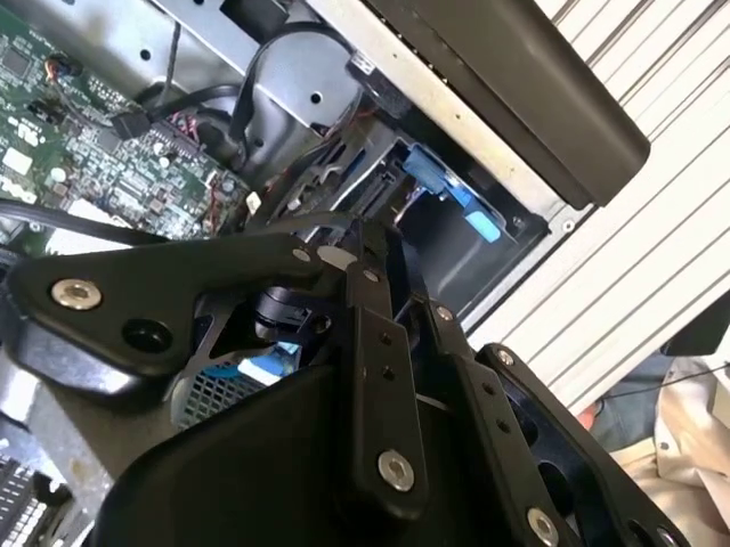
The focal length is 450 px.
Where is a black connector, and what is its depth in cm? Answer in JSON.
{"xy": [130, 125], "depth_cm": 25.3}
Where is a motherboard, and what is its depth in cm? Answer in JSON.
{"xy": [155, 182], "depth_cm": 29.0}
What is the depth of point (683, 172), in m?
0.347
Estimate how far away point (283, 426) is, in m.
0.071
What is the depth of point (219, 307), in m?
0.091
